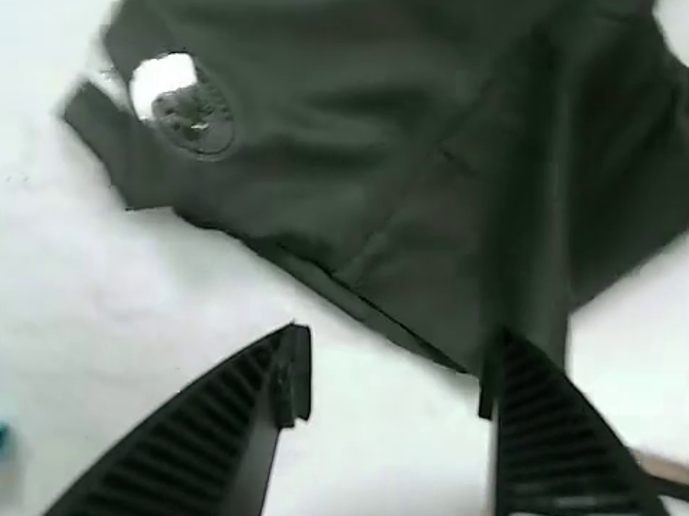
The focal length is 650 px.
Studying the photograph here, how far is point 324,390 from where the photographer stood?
0.246 metres

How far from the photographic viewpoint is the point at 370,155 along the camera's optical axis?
230 mm

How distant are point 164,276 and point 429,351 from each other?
0.106 metres

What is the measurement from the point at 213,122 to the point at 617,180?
140 millimetres

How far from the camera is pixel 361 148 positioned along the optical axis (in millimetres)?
230

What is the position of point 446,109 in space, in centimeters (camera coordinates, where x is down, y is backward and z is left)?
(-5.1, -22.2, -3.5)

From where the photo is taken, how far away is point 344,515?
0.821ft

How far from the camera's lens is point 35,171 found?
0.259 meters

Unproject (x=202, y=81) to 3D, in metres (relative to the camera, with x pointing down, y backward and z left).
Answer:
(-0.064, -0.234, 0.051)

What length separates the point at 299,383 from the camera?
0.420ft

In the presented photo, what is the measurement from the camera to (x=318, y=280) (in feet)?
0.783

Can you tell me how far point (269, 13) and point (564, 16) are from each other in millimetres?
99

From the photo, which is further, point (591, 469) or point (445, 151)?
point (445, 151)

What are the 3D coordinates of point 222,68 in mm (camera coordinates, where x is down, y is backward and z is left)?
(-68, -233, 44)

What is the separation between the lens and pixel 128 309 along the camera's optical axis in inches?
10.19

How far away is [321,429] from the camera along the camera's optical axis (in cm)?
24.8

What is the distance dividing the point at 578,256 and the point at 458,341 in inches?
1.97

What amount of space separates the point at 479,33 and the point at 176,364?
0.167 m

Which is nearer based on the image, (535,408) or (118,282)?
(535,408)

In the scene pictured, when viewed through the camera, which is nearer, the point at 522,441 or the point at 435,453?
the point at 522,441
